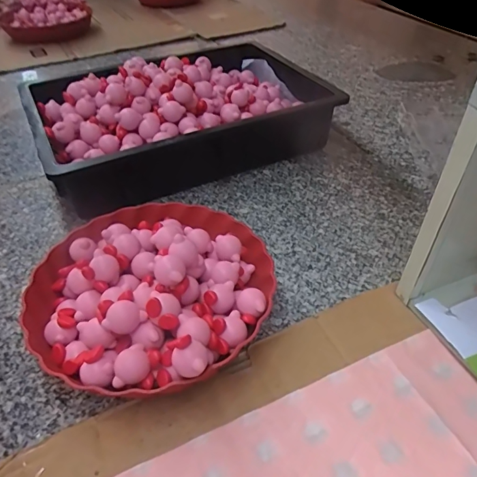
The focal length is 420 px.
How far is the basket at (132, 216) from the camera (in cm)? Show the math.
Endpoints: (20, 300), (273, 300)
Physical size ≈ 25.9 cm
Size in the image = 273 - 20 = 253 px
Depth = focal length · physical size / size in the image = 420 · 25.9 / 253 = 43.0 cm
